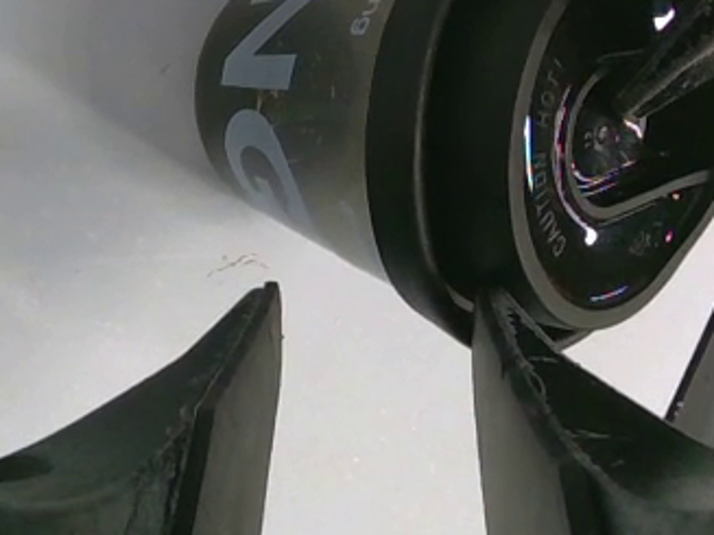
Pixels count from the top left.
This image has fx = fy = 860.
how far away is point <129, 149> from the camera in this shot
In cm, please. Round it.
That's 21 cm.
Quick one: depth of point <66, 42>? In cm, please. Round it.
Maybe 19 cm.
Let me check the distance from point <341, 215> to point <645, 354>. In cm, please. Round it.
Roughly 26 cm.
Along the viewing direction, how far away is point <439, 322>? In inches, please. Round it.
About 6 in.
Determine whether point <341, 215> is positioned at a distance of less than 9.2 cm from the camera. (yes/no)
No.
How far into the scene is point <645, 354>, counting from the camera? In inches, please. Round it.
Somewhere near 15 in.
